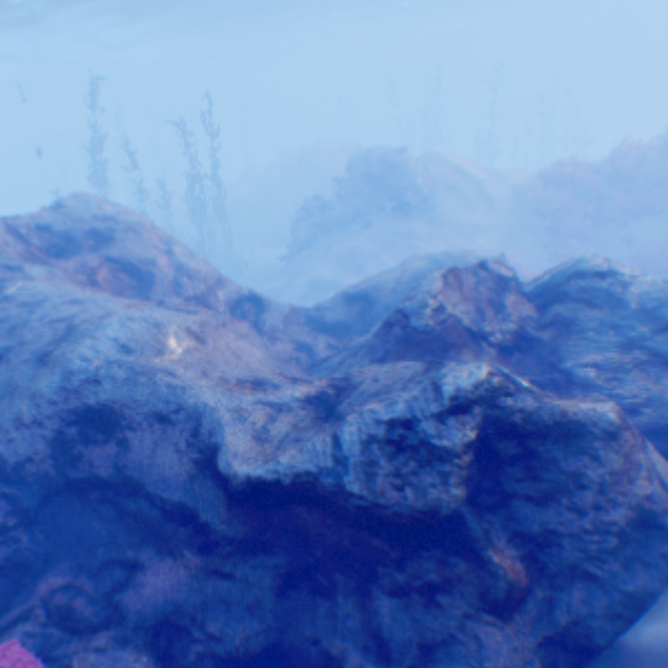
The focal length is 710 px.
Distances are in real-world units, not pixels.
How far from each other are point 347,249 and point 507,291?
15.8 m

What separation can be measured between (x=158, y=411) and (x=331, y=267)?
17.5 meters

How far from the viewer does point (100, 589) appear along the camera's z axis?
6894 mm

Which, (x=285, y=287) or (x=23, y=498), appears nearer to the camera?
(x=23, y=498)

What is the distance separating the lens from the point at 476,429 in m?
6.24

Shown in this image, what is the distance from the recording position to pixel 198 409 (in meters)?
7.10

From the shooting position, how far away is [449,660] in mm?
6173

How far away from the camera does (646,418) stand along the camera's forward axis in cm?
824

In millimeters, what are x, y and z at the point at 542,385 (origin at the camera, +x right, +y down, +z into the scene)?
(2397, 661, 8810)

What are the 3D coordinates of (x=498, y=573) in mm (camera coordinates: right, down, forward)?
(1360, 2066, 6109)

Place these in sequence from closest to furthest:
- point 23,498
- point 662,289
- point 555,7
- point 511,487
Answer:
point 511,487
point 23,498
point 662,289
point 555,7

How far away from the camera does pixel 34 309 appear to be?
9.08 meters

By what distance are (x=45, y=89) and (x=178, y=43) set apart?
2907cm

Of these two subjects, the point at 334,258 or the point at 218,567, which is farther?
the point at 334,258

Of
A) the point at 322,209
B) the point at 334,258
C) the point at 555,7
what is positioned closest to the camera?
the point at 334,258

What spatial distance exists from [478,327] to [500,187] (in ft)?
60.2

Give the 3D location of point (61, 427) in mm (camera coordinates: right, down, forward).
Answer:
(-2962, 1021, 7273)

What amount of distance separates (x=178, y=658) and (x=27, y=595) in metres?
1.79

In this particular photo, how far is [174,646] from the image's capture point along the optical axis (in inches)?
255

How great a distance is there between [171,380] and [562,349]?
4.76 meters

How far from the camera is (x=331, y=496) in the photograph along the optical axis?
6.13m

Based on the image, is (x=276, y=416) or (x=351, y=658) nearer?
(x=351, y=658)

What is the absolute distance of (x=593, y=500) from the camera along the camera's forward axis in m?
6.57
